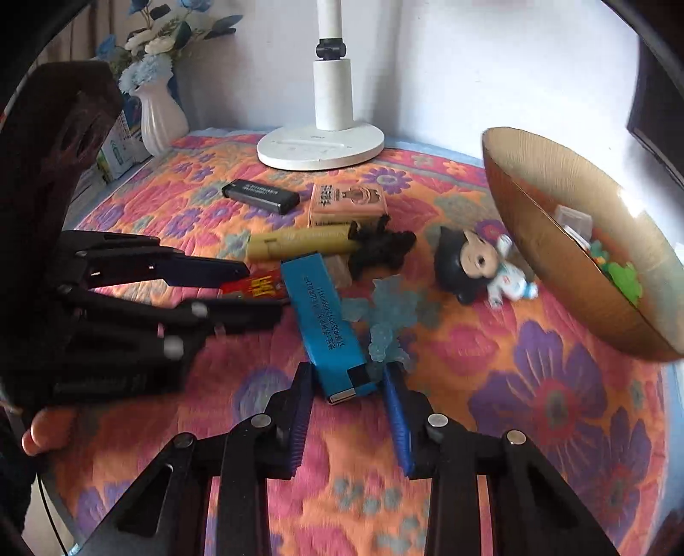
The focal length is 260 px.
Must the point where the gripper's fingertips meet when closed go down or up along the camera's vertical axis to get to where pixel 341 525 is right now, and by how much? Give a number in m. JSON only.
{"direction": "down", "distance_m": 0.059}

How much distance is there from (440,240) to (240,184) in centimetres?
18.6

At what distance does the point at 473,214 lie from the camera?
0.673 ft

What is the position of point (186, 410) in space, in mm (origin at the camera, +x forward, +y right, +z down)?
(112, -84, 57)

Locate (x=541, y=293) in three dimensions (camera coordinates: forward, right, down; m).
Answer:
(0.152, 0.142, -0.007)

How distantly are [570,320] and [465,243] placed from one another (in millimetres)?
106

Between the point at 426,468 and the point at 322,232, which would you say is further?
the point at 322,232

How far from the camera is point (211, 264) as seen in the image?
137mm

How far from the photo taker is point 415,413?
81mm

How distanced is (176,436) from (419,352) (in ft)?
0.38

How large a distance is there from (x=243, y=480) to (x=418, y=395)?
6.7 cm

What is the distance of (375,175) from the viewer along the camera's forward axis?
24.0 centimetres

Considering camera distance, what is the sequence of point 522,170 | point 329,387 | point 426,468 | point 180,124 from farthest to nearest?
point 180,124, point 522,170, point 329,387, point 426,468

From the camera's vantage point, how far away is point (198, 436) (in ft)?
0.34

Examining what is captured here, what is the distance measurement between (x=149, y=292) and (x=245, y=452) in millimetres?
163

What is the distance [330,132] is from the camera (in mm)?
282

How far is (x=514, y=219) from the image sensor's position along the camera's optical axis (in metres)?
0.13

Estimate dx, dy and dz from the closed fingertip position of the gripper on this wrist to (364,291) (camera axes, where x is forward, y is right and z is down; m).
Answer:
(0.027, 0.010, -0.043)

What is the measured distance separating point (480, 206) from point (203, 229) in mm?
251

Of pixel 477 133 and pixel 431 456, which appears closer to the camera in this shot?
pixel 431 456

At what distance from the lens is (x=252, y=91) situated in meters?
0.34

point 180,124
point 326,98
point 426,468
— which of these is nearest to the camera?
point 426,468

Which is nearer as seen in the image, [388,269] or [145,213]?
[388,269]

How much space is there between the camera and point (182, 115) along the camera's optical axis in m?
0.33

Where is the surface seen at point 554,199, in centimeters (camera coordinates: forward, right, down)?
(21.6, 24.3, -11.9)

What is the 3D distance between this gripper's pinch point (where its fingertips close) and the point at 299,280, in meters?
0.05

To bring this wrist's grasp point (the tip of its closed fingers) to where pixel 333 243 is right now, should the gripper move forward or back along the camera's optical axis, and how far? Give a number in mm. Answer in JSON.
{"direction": "forward", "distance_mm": 38}
